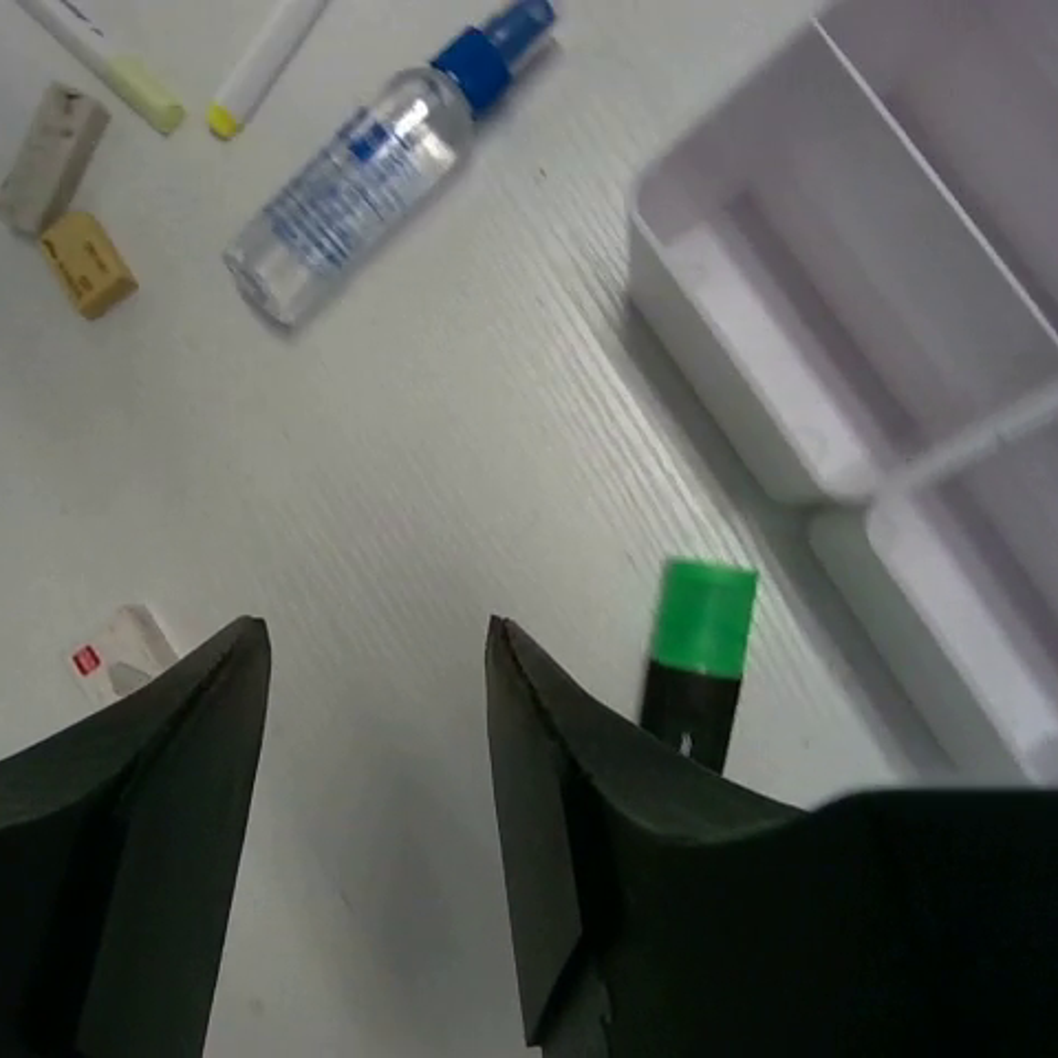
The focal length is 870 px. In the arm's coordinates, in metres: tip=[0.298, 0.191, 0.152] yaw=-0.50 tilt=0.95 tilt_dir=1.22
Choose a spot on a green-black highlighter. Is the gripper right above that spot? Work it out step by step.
Green-black highlighter: pixel (699, 649)
Spot straight below the gripper: (482, 612)
Gap right in the picture ≈ 0.067 m
Gap up in the picture ≈ -0.009 m
Picture right, in the arm's axes = (cos(yaw), sin(yaw)) = (cos(-0.50), sin(-0.50)) = (0.878, -0.479)
Picture up, in the arm's axes = (-sin(yaw), cos(yaw)) = (0.479, 0.878)
Move = gap right × picture right + gap up × picture up = 0.067 × (0.878, -0.479) + (-0.009) × (0.479, 0.878) = (0.055, -0.040) m
New position = tip + move = (0.298, 0.191) + (0.055, -0.040) = (0.353, 0.151) m
Length of the move = √(0.055² + (-0.040)²) = 0.068 m
Lined up (within 0.02 m)? 0.068 ≥ 0.02, so no
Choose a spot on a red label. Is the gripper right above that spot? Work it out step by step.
Red label: pixel (87, 660)
Spot straight below the gripper: (482, 612)
Gap right in the picture ≈ -0.137 m
Gap up in the picture ≈ -0.018 m
Picture right, in the arm's axes = (cos(yaw), sin(yaw)) = (cos(-0.50), sin(-0.50)) = (0.878, -0.479)
Picture up, in the arm's axes = (-sin(yaw), cos(yaw)) = (0.479, 0.878)
Move = gap right × picture right + gap up × picture up = -0.137 × (0.878, -0.479) + (-0.018) × (0.479, 0.878) = (-0.129, 0.050) m
New position = tip + move = (0.298, 0.191) + (-0.129, 0.050) = (0.169, 0.241) m
Length of the move = √((-0.129)² + 0.050²) = 0.138 m
Lined up (within 0.02 m)? 0.138 ≥ 0.02, so no
